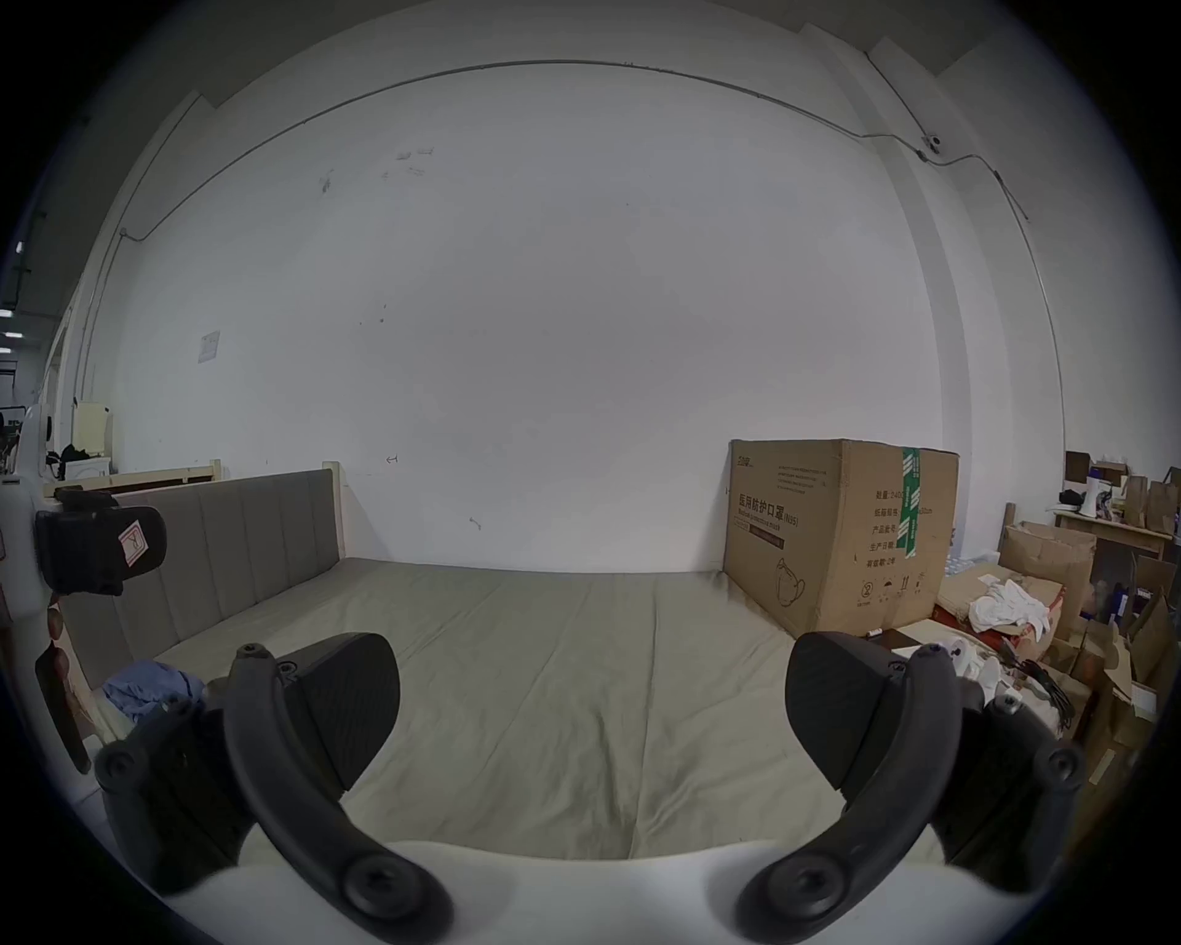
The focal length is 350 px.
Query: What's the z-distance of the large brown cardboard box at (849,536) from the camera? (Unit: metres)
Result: 0.638 metres
